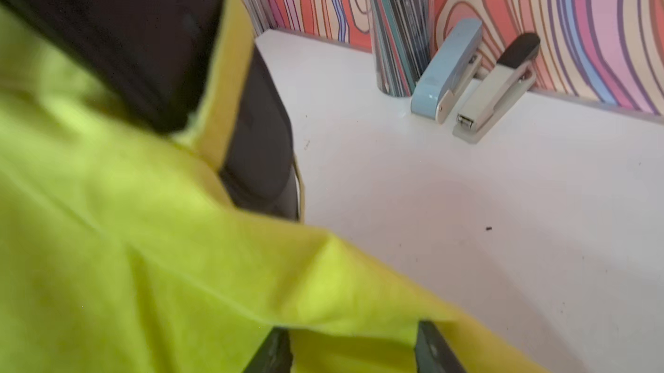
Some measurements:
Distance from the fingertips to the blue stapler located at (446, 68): 36.3 cm.
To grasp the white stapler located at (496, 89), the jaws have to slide right.
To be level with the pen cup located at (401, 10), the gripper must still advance 34.9 cm.
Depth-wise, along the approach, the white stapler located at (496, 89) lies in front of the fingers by 31.5 cm.
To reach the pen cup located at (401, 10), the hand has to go right.
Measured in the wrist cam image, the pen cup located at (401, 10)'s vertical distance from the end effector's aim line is 6.9 cm up.
